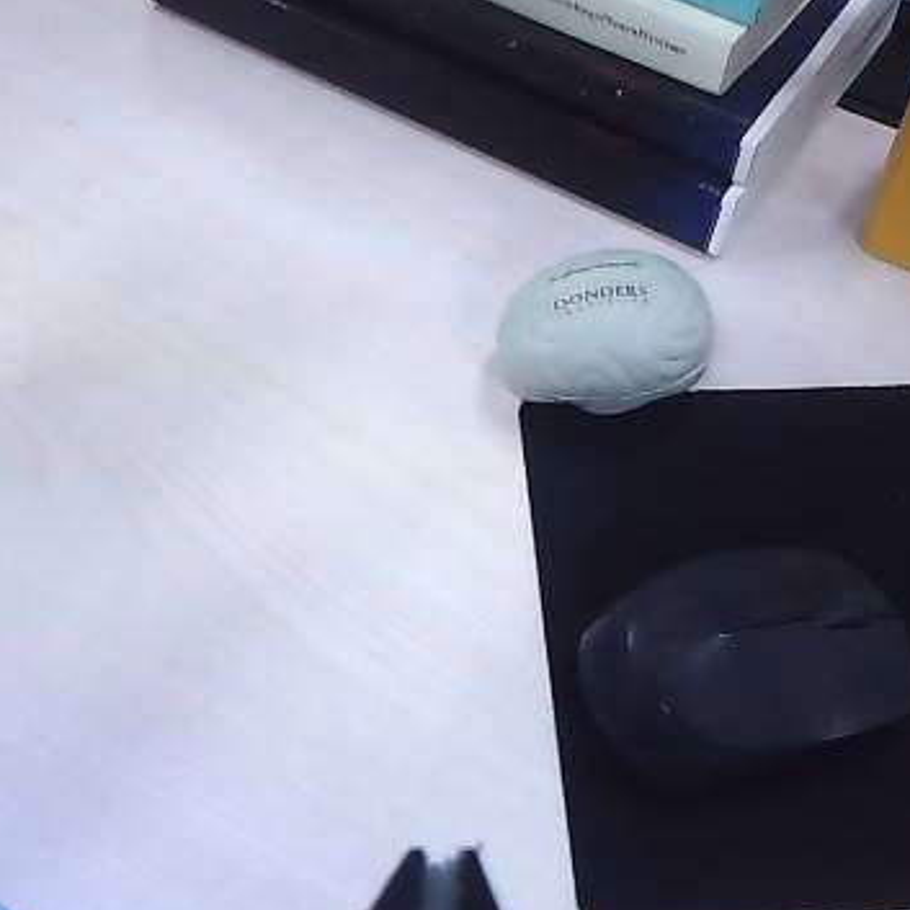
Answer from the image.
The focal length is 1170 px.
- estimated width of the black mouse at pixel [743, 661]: 6 centimeters
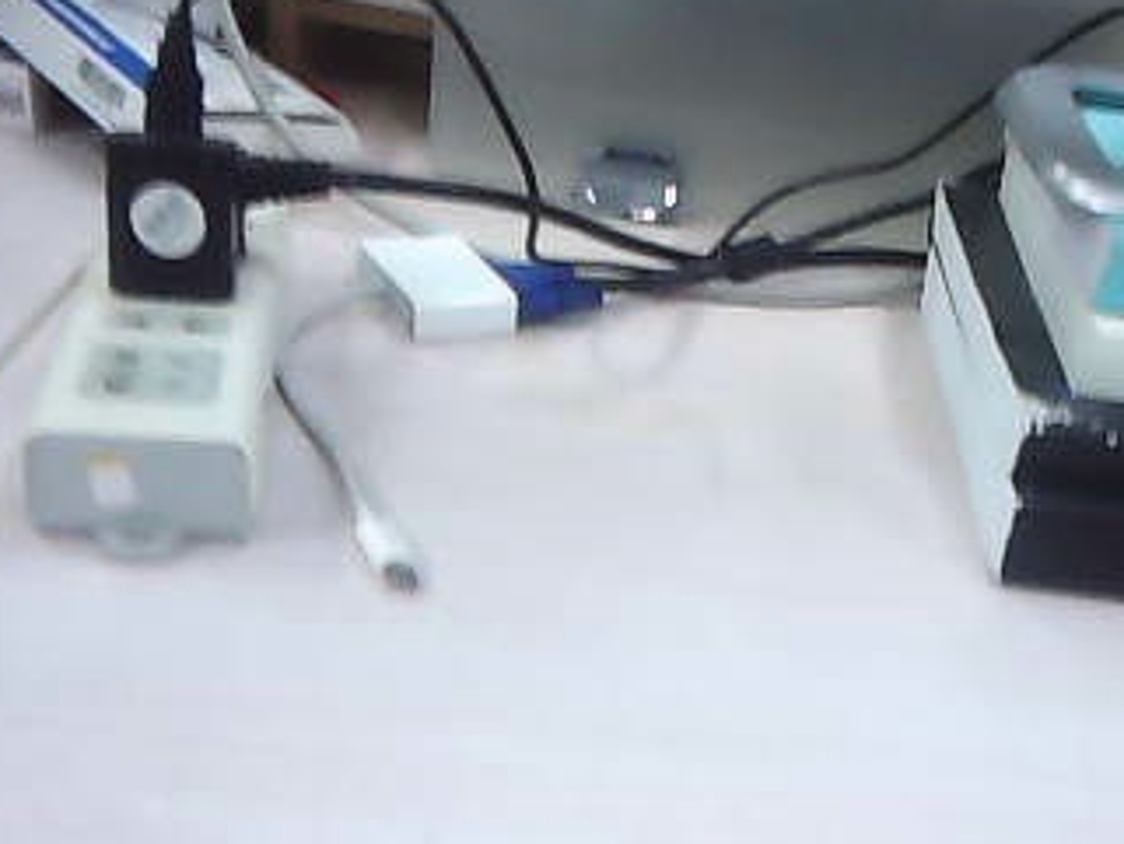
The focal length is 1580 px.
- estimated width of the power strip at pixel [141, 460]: 6 centimeters
